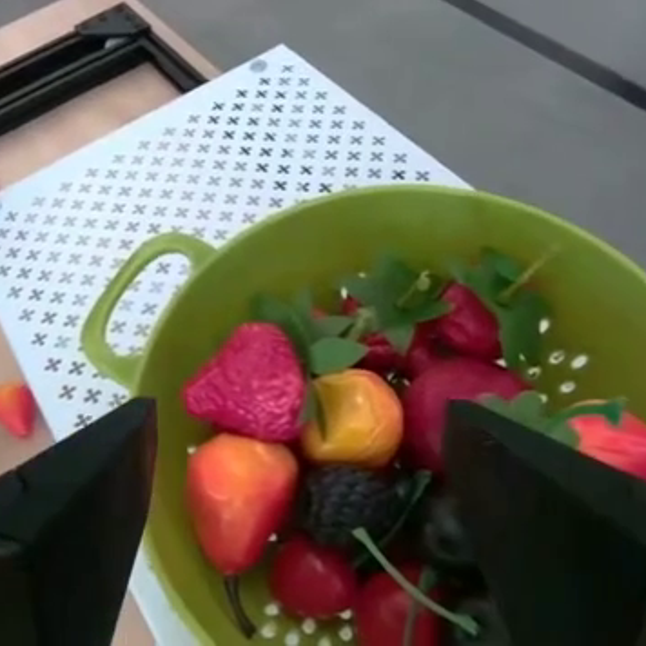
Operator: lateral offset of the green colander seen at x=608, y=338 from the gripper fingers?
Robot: Right: 95 millimetres.
